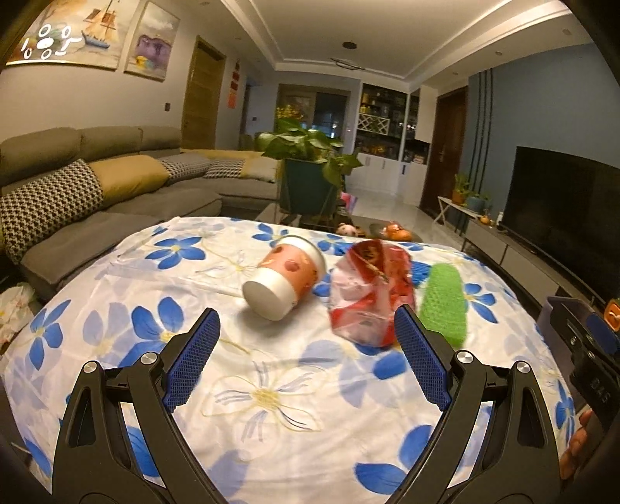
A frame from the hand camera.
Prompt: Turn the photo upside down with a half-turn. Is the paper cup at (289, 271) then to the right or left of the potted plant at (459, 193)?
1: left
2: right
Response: 2

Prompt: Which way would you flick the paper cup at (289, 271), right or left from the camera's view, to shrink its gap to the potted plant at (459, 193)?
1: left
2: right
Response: 2

